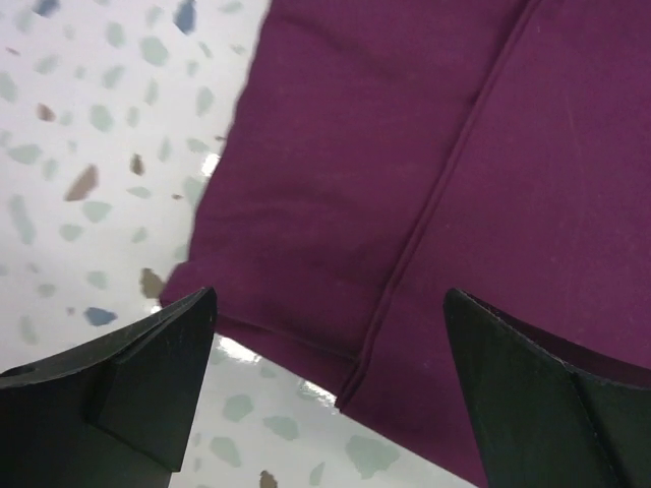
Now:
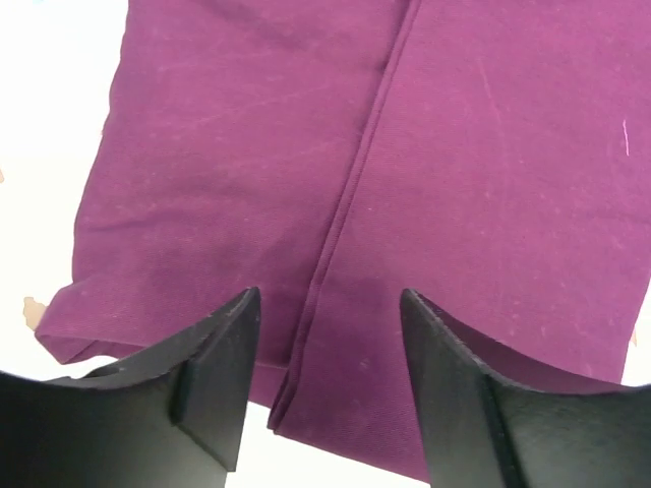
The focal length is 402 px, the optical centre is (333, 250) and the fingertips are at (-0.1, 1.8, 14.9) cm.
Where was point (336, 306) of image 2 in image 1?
[408, 309]
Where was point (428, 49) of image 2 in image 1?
[518, 86]
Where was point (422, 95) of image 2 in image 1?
[507, 127]
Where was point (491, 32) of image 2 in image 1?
[581, 74]
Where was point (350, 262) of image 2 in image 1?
[424, 272]
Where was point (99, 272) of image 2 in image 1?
[212, 254]
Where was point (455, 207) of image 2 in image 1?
[528, 233]
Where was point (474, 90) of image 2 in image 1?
[558, 127]
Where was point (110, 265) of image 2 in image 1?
[221, 250]
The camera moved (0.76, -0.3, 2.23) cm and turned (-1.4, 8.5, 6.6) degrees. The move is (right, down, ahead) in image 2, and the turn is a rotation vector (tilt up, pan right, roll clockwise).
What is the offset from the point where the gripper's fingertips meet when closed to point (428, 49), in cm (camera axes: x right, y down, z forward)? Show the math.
In image 1: (518, 86)
Lens distortion: small
With the camera's turn undone = (518, 86) rotated by (1.4, -8.5, -6.6) degrees = (432, 67)
Shift in y = 67 - 49 = 18 px
Pixels from centre = 67 - 250 = -183 px
Depth = (focal length * move down - pixels from centre * move ahead) / shift = (402 * (-0.3) - (-183) * 2.23) / 18 = (-120.6 - (-408.09)) / 18 = 287.49 / 18 = 16.0 cm
Right of the camera ≈ 3.8 cm
Down from the camera ≈ -8.2 cm
From the fingertips = (right, down, depth) - fingertips = (3.8, -8.2, 16.0) - (-0.1, 1.8, 14.9) = (3.9, -10.0, 1.1) cm
Would closing now pinch that exact spot? no
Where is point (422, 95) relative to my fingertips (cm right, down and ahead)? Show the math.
In image 1: (507, 127)
Lens distortion: small
With the camera's turn undone = (507, 127) rotated by (1.4, -8.5, -6.6) degrees = (426, 107)
Shift in y = 107 - 95 = 12 px
Pixels from centre = 107 - 250 = -143 px
Depth = (focal length * move down - pixels from centre * move ahead) / shift = (402 * (-0.3) - (-143) * 2.23) / 12 = (-120.6 - (-318.89)) / 12 = 198.29 / 12 = 16.5 cm
Right of the camera = (x - centre x) * depth / focal length = (422 - 333) * 16.5 / 402 = 3.7 cm
Down from the camera = (y - centre y) * depth / focal length = (95 - 250) * 16.5 / 402 = -6.4 cm
From the fingertips = (right, down, depth) - fingertips = (3.7, -6.4, 16.5) - (-0.1, 1.8, 14.9) = (3.8, -8.2, 1.6) cm
Would closing now pinch that exact spot? no
